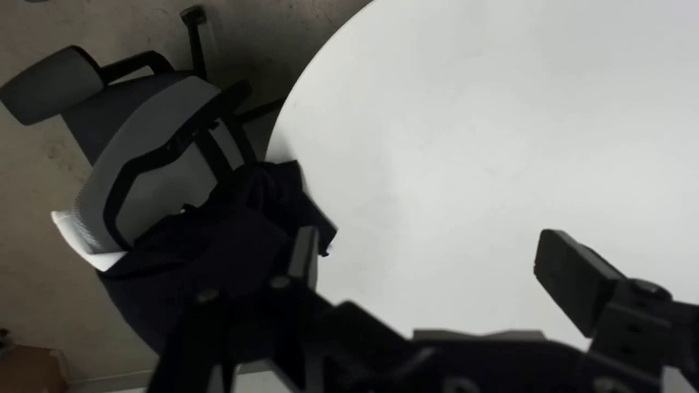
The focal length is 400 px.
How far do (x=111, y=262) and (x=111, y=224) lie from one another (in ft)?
0.189

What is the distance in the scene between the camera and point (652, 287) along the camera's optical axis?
0.115 metres

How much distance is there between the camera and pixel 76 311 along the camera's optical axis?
7.268 ft

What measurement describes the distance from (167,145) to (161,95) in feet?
0.582

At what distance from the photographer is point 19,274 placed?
2.089 metres

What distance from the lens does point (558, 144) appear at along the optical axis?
62.0 centimetres

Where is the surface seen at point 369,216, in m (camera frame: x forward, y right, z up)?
(0.714, 0.033, -0.033)

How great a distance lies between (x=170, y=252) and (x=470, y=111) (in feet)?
1.498

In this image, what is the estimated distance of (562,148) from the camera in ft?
2.041

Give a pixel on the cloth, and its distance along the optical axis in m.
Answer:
[252,230], 0.532 m

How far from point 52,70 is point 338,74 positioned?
0.630 meters

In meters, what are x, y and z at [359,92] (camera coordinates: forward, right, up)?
(0.605, 0.012, 0.159)

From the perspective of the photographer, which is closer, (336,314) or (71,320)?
(336,314)

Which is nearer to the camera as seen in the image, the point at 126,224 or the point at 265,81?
the point at 126,224

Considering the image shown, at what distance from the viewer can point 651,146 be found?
608 millimetres

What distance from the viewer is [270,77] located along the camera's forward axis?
55.99 inches

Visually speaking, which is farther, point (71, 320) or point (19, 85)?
point (71, 320)

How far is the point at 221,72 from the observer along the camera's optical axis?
1.422m
